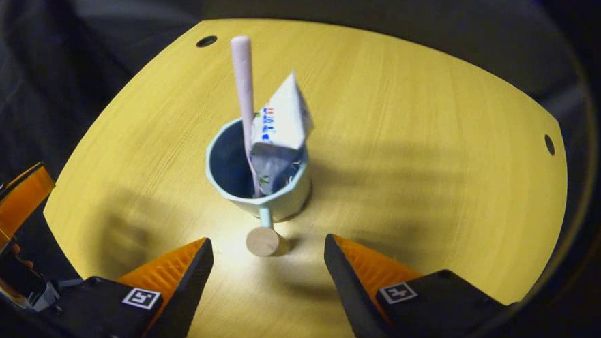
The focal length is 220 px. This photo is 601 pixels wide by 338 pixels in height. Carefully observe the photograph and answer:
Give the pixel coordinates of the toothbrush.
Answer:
(242, 98)

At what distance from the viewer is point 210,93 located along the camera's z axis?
1.146 ft

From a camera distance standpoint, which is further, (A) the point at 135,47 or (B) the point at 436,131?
(A) the point at 135,47

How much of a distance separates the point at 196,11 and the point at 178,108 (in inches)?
14.22

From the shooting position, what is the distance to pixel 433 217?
0.774 feet

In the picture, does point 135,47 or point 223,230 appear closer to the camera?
point 223,230

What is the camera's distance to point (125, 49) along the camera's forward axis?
48.1 cm

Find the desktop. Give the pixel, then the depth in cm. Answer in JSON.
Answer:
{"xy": [409, 139], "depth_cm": 28.4}

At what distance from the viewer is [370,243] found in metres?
0.233

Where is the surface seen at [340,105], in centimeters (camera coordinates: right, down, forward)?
(6.3, -10.7, 31.7)

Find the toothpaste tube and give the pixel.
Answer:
[280,125]

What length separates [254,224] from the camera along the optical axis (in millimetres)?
253

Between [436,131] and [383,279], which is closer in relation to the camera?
[383,279]

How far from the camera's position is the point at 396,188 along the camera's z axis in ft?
0.844

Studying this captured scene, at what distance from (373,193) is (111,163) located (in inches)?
17.66

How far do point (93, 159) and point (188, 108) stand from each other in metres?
0.263

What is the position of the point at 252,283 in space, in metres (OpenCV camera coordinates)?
(-0.050, 0.154, 0.221)

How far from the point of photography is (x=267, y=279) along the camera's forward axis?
0.223m

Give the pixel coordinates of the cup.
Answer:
[230,165]

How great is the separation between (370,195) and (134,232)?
1.116 ft

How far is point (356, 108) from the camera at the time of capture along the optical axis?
1.027 feet
